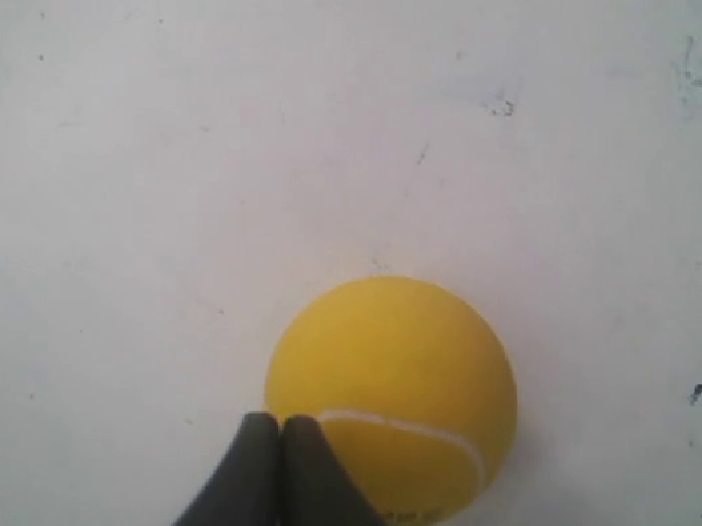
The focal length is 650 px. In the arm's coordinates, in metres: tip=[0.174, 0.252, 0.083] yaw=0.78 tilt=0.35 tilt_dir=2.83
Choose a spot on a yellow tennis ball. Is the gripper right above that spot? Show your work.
Yellow tennis ball: at (392, 396)
Going straight down, the gripper lands at: (314, 392)
Offset right in the image ≈ 0.020 m
Offset up in the image ≈ 0.012 m
Image right, in the arm's axes = (cos(yaw), sin(yaw)) = (cos(0.78), sin(0.78)) = (0.711, 0.703)
Image up, in the arm's axes = (-sin(yaw), cos(yaw)) = (-0.703, 0.711)
Move = offset right × image right + offset up × image up = 0.020 × (0.711, 0.703) + 0.012 × (-0.703, 0.711) = (0.006, 0.023) m
Target = tip + move = (0.174, 0.252) + (0.006, 0.023) = (0.180, 0.275) m
Distance to move = √(0.006² + 0.023²) = 0.024 m
Lined up (within 0.02 m)? 0.024 ≥ 0.02, so no
